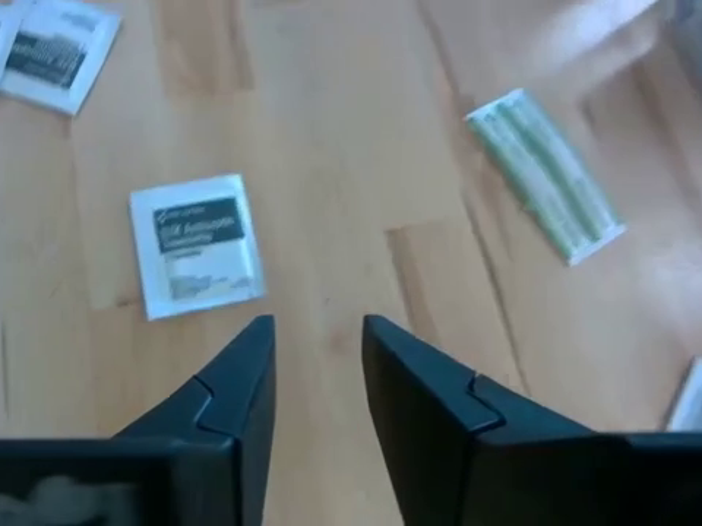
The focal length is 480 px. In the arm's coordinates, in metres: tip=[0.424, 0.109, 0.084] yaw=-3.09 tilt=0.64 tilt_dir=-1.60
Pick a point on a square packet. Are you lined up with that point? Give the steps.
Square packet: at (196, 240)
Where the gripper would land if lowered vertically: (295, 365)
Gap right in the picture ≈ -0.042 m
Gap up in the picture ≈ 0.051 m
Picture right, in the arm's axes = (cos(yaw), sin(yaw)) = (cos(-3.09), sin(-3.09)) = (-0.999, -0.052)
Picture up, in the arm's axes = (-sin(yaw), cos(yaw)) = (0.052, -0.999)
Move = gap right · picture right + gap up · picture up = -0.042 · (-0.999, -0.052) + 0.051 · (0.052, -0.999) = (0.045, -0.049) m
New position = tip + move = (0.424, 0.109) + (0.045, -0.049) = (0.469, 0.060) m
Length of the move = √(0.045² + (-0.049)²) = 0.067 m
Lined up (within 0.02 m)? 0.067 ≥ 0.02, so no
